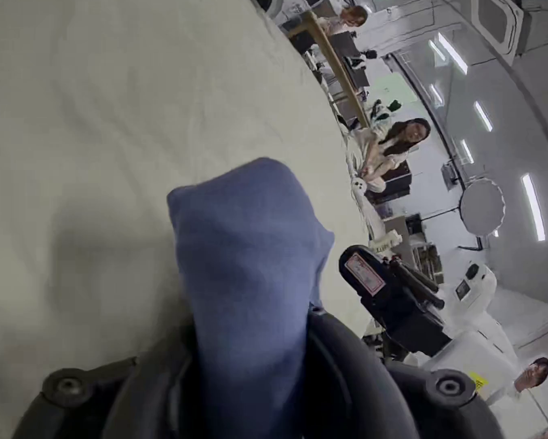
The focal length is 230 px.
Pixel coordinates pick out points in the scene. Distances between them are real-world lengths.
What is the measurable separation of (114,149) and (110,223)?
0.067m

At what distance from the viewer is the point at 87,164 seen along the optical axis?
0.140 m

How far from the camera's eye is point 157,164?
20.3cm

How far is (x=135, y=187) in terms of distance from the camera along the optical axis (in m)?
0.178

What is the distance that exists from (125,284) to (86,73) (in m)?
0.197

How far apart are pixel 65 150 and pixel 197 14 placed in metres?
0.428

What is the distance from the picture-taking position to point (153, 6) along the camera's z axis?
0.728 feet

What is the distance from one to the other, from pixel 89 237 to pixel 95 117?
0.106m

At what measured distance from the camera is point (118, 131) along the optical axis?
0.168 m

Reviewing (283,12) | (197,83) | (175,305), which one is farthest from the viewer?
(283,12)

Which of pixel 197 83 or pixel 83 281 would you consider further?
pixel 197 83

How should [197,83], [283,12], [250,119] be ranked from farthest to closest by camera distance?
[283,12]
[250,119]
[197,83]

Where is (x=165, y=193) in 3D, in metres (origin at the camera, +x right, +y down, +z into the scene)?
(-0.105, -0.024, 0.206)

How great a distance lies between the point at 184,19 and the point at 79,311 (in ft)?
1.516

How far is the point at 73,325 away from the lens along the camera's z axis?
0.105m

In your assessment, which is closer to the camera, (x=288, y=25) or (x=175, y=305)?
(x=175, y=305)

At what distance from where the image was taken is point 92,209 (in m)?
0.139

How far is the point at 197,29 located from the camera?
317mm

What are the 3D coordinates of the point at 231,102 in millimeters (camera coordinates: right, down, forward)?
(-71, -200, 357)

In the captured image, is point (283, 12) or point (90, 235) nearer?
point (90, 235)

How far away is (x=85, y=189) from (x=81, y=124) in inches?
2.32

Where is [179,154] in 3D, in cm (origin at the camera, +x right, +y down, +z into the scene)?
(-10.4, -7.1, 23.2)

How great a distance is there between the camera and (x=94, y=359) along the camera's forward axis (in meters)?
0.108
